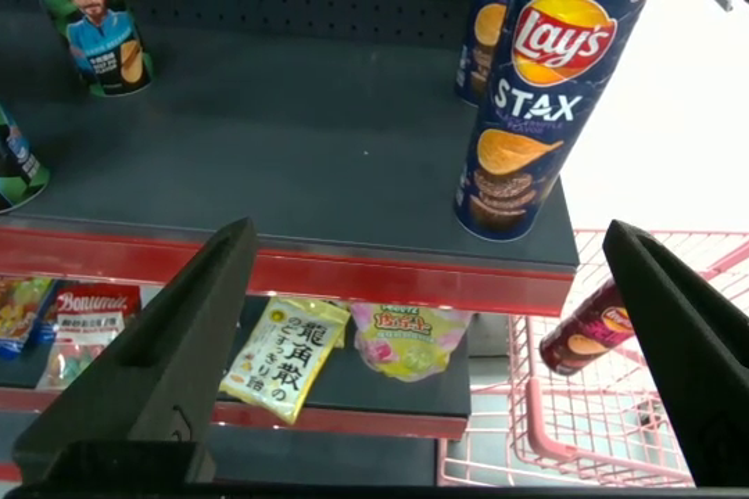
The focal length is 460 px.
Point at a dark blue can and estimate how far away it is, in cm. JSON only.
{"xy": [554, 64], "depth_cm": 23.1}
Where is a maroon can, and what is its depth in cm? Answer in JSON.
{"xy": [597, 327], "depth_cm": 53.7}
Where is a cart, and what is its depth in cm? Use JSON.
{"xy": [609, 406], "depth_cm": 113.5}
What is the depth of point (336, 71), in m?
0.48
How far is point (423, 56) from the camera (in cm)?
50.9
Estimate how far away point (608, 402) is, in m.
1.14
